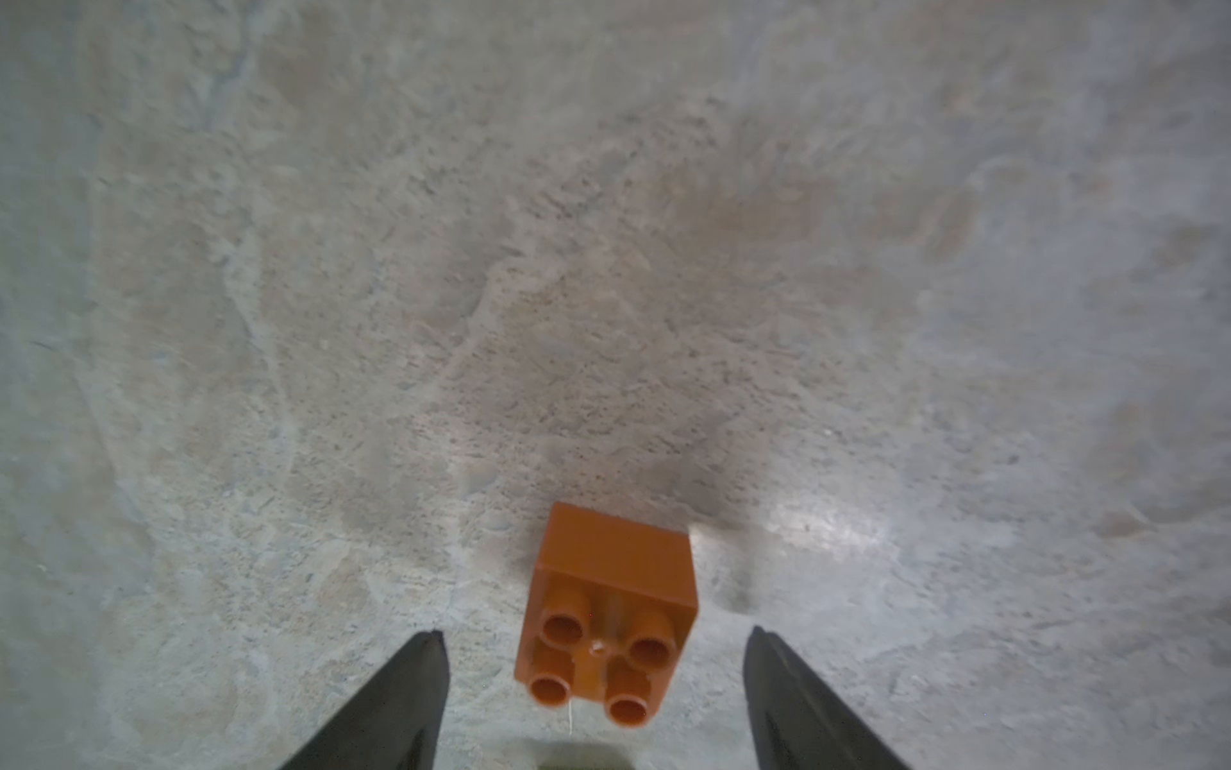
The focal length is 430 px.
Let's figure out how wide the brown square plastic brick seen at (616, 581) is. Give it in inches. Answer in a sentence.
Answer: The physical width of the brown square plastic brick seen at (616, 581) comes out to 1.2 in.
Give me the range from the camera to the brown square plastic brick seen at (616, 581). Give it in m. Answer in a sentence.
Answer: From the lens, the brown square plastic brick seen at (616, 581) is about 0.079 m away.
